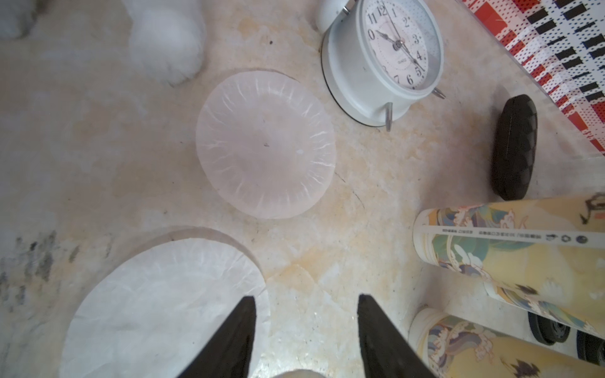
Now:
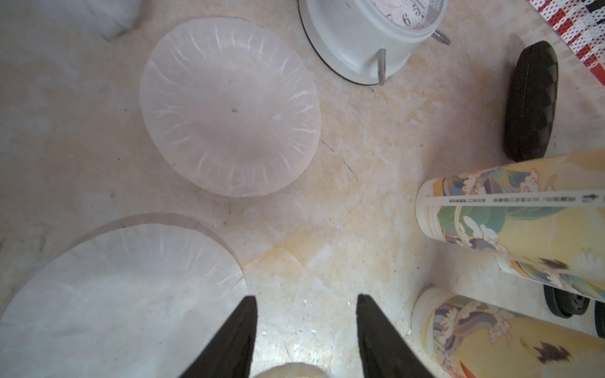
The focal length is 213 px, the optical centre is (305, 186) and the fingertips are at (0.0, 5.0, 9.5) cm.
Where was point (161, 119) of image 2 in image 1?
[210, 151]
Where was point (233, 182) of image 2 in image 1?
[263, 206]
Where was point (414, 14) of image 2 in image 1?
[416, 75]
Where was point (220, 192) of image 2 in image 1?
[251, 214]
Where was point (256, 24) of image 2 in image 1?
[287, 76]
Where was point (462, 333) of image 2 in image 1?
[453, 352]
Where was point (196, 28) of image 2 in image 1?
[241, 79]
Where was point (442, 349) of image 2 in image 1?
[436, 366]
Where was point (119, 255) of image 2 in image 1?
[168, 263]
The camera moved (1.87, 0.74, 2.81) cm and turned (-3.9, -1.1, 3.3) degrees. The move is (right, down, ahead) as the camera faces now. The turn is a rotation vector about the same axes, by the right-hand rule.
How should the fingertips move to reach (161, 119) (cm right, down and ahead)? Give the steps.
In image 1: (210, 151)
Lens distortion: small
With the camera's turn undone = (210, 151) rotated by (3.9, 1.1, -3.3) degrees = (211, 142)
Shift in x = 211 - 161 = 50 px
Pixels from centre = 211 - 305 = -94 px
Depth = (focal length * move right - pixels from centre * move ahead) / shift = (213 * 1.87 - (-94) * 2.81) / 50 = (398.31 - (-264.14)) / 50 = 662.45 / 50 = 13.2 cm
Right of the camera ≈ -9.0 cm
Down from the camera ≈ -3.9 cm
Offset = (right, down, depth) - fingertips = (-9.0, -3.9, 13.2) - (0.0, 5.0, 9.5) = (-9.0, -8.9, 3.7) cm
Between the fingers? no
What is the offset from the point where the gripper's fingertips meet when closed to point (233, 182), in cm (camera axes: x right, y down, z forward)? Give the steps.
In image 1: (263, 206)
Lens distortion: small
With the camera's turn undone = (263, 206) rotated by (3.9, 1.1, -3.3) degrees = (268, 194)
Shift in x = 268 - 233 = 35 px
Pixels from centre = 268 - 305 = -37 px
Depth = (focal length * move right - pixels from centre * move ahead) / shift = (213 * 1.87 - (-37) * 2.81) / 35 = (398.31 - (-103.97)) / 35 = 502.28 / 35 = 14.4 cm
Right of the camera = (x - centre x) * depth / focal length = (233 - 305) * 14.4 / 213 = -4.9 cm
Down from the camera = (y - centre y) * depth / focal length = (182 - 186) * 14.4 / 213 = -0.3 cm
Offset = (right, down, depth) - fingertips = (-4.9, -0.3, 14.4) - (0.0, 5.0, 9.5) = (-4.9, -5.3, 4.9) cm
Between the fingers? no
